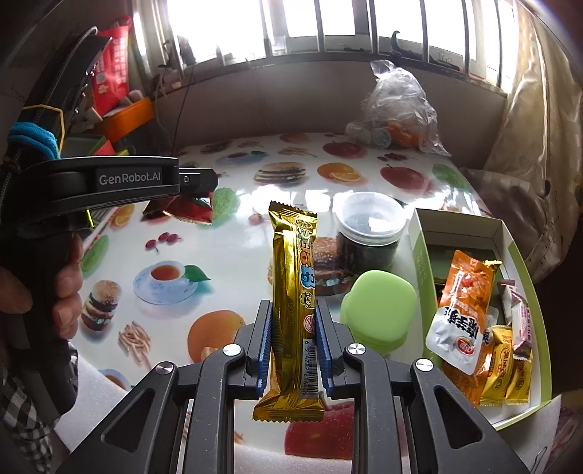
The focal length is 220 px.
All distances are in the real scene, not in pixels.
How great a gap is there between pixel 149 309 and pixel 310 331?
21.6cm

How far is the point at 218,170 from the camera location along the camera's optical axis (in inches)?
17.10

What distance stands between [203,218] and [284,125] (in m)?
0.507

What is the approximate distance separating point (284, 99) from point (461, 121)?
0.515 metres

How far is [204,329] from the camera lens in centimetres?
20.2

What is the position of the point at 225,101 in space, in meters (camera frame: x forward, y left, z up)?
(0.514, 0.182, 0.412)

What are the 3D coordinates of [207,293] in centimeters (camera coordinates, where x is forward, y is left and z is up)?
(23.0, 9.0, -4.9)

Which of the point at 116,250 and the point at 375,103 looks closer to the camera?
the point at 116,250

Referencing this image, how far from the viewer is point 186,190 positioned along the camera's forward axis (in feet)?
0.459

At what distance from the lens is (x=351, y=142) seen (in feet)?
1.517

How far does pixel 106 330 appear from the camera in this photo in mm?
202

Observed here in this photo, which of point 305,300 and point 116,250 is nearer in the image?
point 305,300

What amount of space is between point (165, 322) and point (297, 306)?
7.27 inches

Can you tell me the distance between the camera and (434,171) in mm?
352

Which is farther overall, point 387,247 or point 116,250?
point 116,250

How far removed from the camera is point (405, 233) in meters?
0.254

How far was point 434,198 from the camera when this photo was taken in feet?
0.974
